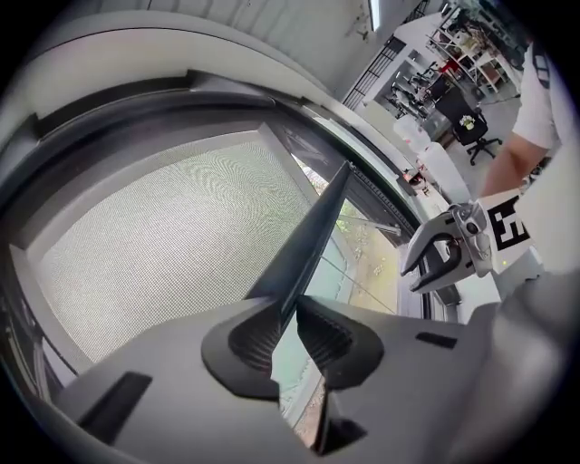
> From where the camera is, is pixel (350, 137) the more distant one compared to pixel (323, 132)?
yes
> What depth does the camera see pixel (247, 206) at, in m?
~0.369 m
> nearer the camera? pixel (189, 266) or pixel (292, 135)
pixel (189, 266)
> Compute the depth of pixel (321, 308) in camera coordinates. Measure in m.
~0.078 m
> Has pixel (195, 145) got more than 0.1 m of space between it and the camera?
yes
